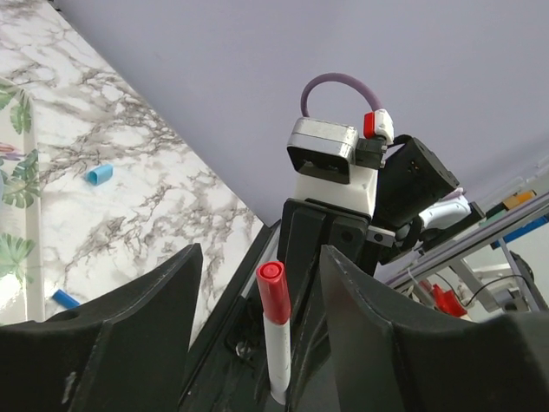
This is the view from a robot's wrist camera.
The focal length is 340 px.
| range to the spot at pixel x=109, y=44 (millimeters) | 797 |
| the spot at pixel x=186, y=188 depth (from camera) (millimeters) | 697 |
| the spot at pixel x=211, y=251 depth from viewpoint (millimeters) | 641 |
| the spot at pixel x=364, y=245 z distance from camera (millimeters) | 238 |
